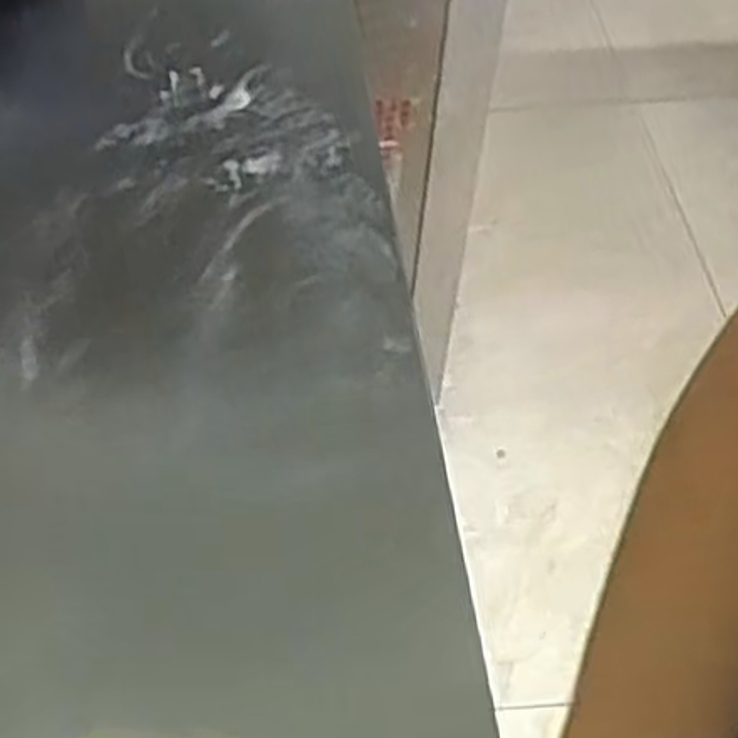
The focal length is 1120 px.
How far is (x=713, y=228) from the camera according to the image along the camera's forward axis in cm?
202.9

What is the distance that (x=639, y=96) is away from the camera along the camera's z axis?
7.369ft

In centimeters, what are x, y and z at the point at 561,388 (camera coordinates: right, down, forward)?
(29.3, 3.3, 175.7)

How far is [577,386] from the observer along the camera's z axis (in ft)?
5.79

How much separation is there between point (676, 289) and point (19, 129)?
50.39 inches

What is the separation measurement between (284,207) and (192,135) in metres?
0.10

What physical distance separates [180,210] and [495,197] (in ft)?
4.33

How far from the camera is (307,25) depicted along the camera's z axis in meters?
1.03

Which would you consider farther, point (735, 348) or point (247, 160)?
point (247, 160)

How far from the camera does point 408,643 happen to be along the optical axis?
1.823 feet

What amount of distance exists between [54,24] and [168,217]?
0.27m

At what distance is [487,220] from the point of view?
1920mm

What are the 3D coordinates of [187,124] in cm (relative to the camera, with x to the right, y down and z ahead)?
(-12.4, -16.4, 77.1)

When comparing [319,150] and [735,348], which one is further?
[319,150]

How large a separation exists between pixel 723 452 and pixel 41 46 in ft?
2.28

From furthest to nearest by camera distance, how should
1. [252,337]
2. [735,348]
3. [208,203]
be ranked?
[208,203] → [252,337] → [735,348]

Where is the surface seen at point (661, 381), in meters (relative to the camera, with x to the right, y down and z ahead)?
(0.456, 0.023, 1.806)

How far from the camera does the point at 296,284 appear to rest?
2.225 feet

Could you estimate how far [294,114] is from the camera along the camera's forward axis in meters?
0.78

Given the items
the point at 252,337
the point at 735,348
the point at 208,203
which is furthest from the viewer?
the point at 208,203

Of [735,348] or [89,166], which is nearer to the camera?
[735,348]

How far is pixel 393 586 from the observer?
1.820 ft

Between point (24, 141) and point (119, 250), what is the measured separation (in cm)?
31.2
